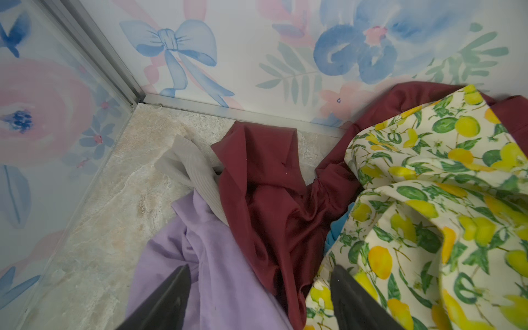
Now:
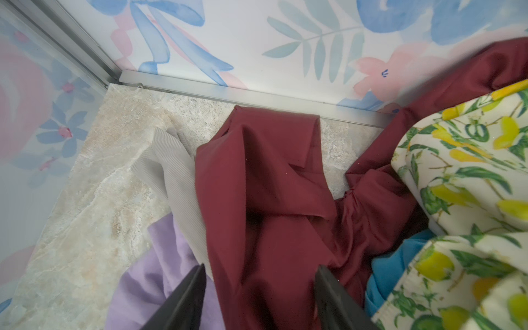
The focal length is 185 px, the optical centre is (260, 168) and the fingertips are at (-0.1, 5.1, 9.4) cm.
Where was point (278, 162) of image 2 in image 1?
[267, 150]
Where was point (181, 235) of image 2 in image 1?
[202, 199]
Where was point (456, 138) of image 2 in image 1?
[380, 140]
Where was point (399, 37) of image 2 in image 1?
[343, 78]
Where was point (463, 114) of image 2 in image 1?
[387, 127]
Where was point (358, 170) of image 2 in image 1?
[323, 166]
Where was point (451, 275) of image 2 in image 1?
[370, 216]
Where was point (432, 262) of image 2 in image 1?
[360, 210]
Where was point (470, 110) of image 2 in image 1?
[391, 124]
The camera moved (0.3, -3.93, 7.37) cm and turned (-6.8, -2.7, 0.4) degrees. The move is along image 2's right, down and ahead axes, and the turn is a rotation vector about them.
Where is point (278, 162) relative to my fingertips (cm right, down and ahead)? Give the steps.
In image 1: (267, 150)
Lens distortion: small
Without the rotation = (267, 150) rotated by (6.8, 2.7, -0.4) degrees = (276, 127)
Shift in y = 127 - 162 = -35 px
Pixels from centre = 127 - 168 = -41 px
Depth = (focal length * move down - pixels from centre * move ahead) / shift = (185 * (-3.93) - (-41) * 7.37) / (-35) = (-727.05 - (-302.17)) / (-35) = -424.88 / (-35) = 12.1 cm
Right of the camera = (x - centre x) * depth / focal length = (278 - 260) * 12.1 / 185 = 1.2 cm
Down from the camera = (y - centre y) * depth / focal length = (162 - 168) * 12.1 / 185 = -0.4 cm
Offset = (right, down, depth) - fingertips = (1.2, -0.4, 12.1) - (-0.1, 5.1, 9.4) = (1.3, -5.5, 2.7) cm
Between the fingers? no
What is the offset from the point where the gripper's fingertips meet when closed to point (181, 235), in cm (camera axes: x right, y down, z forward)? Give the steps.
In image 1: (202, 199)
Lens distortion: small
Without the rotation = (202, 199) rotated by (6.8, 2.7, -0.4) degrees = (212, 177)
Shift in y = 177 - 235 = -58 px
Pixels from centre = 177 - 168 = 9 px
Depth = (focal length * move down - pixels from centre * move ahead) / shift = (185 * (-3.93) - 9 * 7.37) / (-58) = (-727.05 - 66.33) / (-58) = -793.38 / (-58) = 13.7 cm
Right of the camera ~ -5.8 cm
Down from the camera ~ 4.6 cm
Offset = (right, down, depth) - fingertips = (-5.8, 4.6, 13.7) - (-0.1, 5.1, 9.4) = (-5.7, -0.5, 4.3) cm
Between the fingers? no
